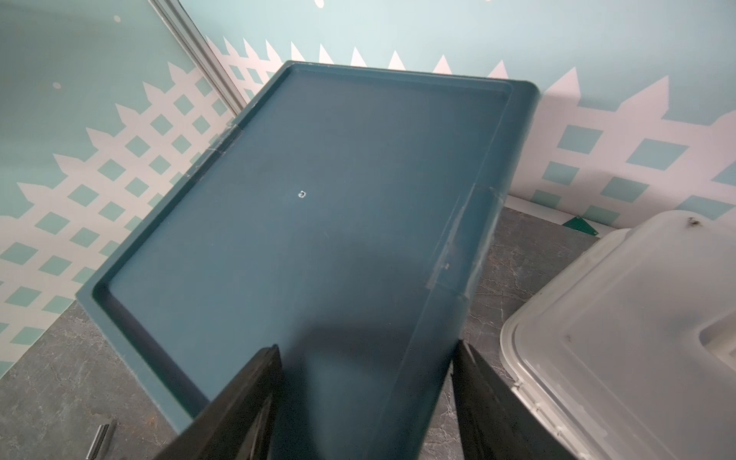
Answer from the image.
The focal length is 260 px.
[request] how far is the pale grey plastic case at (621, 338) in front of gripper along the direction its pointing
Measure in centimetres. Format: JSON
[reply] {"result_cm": 4.3}
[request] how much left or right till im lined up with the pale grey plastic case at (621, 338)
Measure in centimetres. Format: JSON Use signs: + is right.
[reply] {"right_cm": 14.9}
